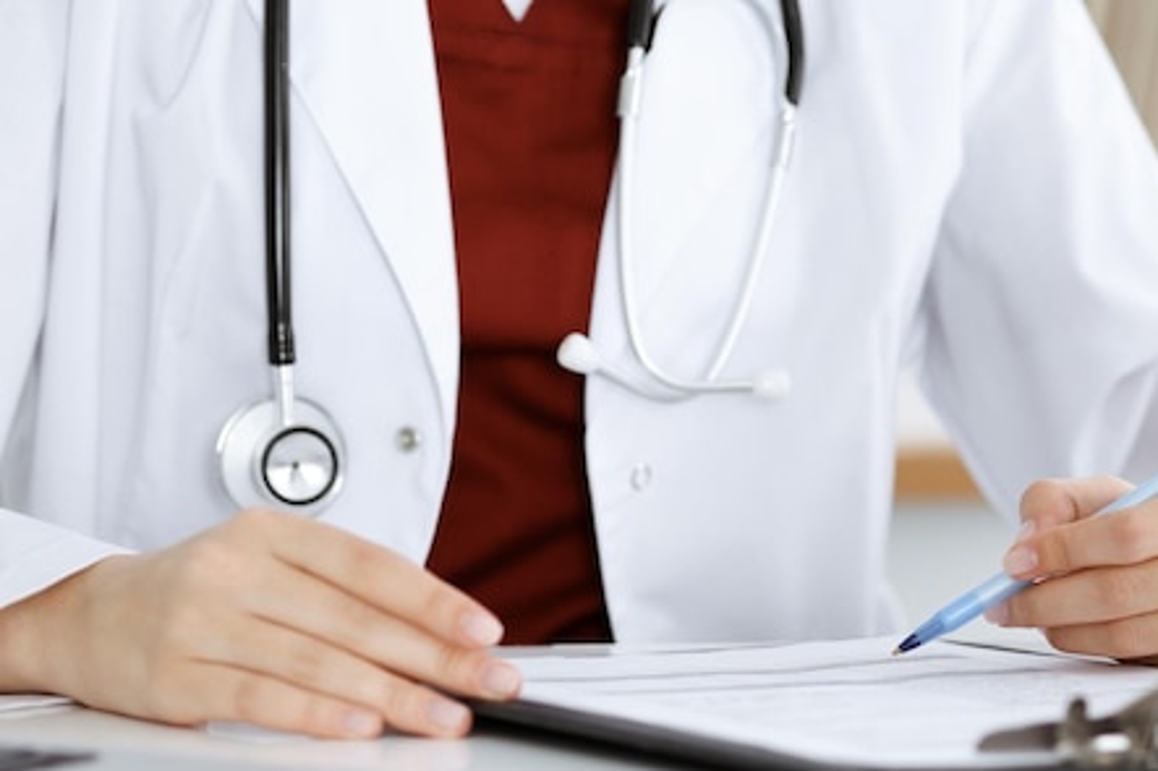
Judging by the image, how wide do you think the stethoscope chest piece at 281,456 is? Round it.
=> ~2 inches.
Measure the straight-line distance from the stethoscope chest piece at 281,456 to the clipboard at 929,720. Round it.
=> ~17 inches.
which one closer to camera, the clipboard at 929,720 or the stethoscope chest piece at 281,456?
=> The clipboard.
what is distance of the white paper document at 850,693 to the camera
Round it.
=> ~40 inches.
